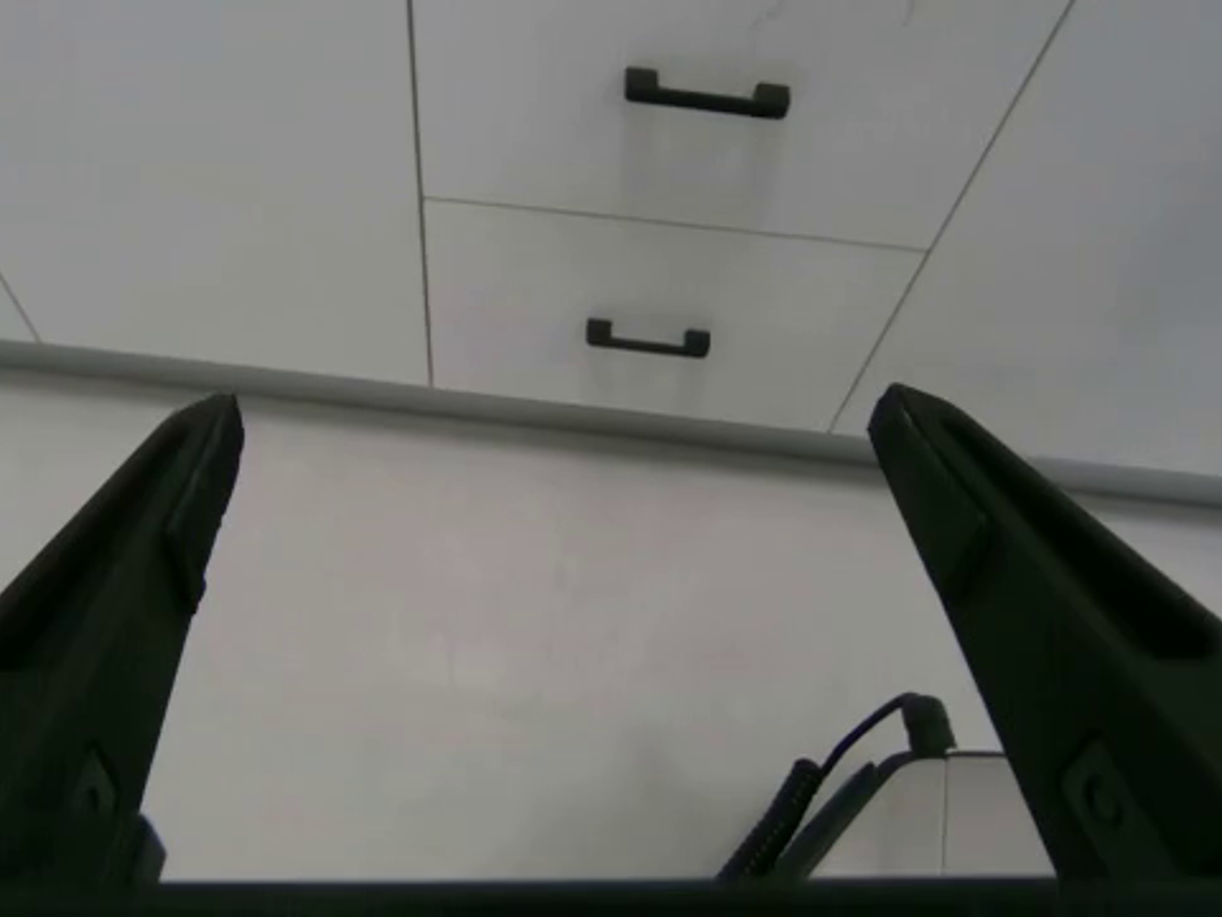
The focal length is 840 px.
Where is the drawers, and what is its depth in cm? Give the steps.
Location: (673, 281)
Endpoints: (432, 294), (870, 341)
Span in the image = √((870 − 432)² + (341 − 294)²) = 441 px
Real span ≈ 34.7 cm
Distance from the camera = focal length × real span ÷ span in the image = 840 × 34.7 ÷ 441 = 66.1 cm
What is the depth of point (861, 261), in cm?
59.5
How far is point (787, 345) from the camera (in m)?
0.663
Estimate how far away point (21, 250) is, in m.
0.686
